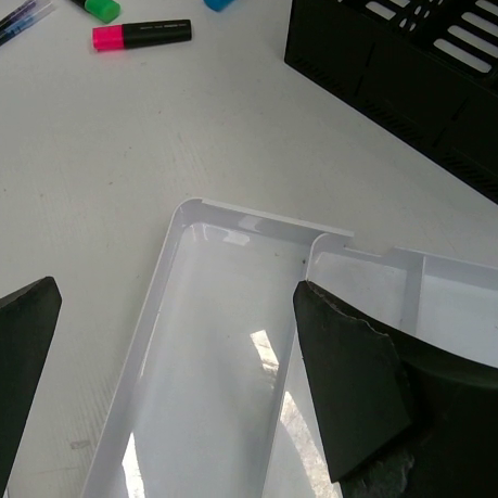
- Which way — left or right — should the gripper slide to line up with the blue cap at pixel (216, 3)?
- Right.
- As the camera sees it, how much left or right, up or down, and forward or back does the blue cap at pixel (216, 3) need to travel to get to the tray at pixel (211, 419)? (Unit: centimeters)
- 1.2 cm left; 38.5 cm down; 14.8 cm back.
